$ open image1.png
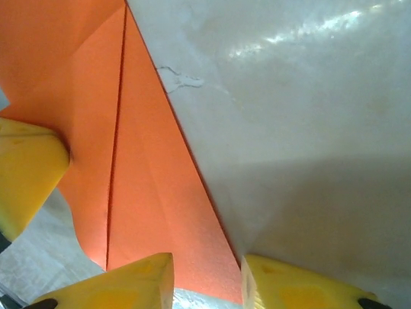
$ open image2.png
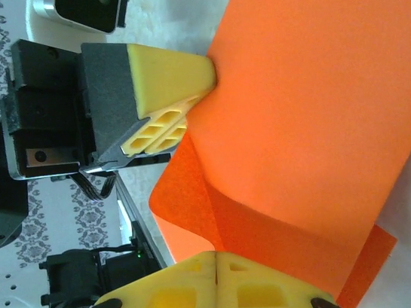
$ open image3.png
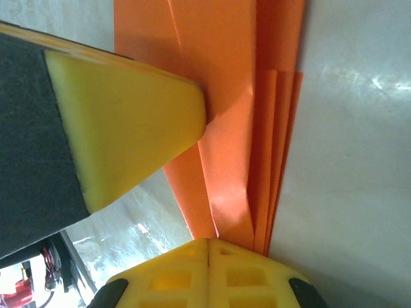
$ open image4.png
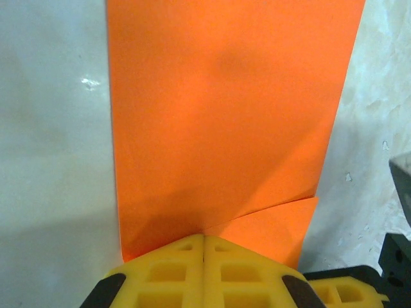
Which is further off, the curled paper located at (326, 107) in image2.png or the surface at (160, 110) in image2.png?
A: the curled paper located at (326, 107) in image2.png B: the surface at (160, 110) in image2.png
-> B
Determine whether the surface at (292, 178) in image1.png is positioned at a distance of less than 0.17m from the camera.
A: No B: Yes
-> B
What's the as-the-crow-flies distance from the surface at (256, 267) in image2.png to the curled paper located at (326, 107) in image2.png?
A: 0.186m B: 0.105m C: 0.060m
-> C
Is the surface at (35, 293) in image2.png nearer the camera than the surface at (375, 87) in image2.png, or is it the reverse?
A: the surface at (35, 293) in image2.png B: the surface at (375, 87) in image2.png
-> B
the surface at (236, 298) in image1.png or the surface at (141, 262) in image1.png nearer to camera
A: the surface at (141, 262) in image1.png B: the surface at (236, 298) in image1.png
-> A
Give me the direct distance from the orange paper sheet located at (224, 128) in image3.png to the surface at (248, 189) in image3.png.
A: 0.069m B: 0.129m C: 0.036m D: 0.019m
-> D
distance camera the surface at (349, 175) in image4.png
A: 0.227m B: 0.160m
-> B
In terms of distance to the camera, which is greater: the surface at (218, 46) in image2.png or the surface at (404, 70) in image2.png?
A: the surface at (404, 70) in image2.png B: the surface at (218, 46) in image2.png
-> B
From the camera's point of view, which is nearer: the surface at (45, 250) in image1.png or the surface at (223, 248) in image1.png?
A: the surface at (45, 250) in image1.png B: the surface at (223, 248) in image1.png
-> B
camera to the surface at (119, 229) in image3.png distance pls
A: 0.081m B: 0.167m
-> B
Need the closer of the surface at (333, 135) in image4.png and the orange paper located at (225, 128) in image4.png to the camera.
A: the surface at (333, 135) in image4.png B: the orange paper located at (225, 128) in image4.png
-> B
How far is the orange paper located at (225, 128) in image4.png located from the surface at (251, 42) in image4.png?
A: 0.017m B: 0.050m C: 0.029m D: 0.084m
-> C
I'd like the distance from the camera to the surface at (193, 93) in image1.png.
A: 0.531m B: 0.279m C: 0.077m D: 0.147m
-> C
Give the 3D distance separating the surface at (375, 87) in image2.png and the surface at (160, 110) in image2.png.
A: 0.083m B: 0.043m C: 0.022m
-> A
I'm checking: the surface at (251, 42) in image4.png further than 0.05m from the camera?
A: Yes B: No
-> A
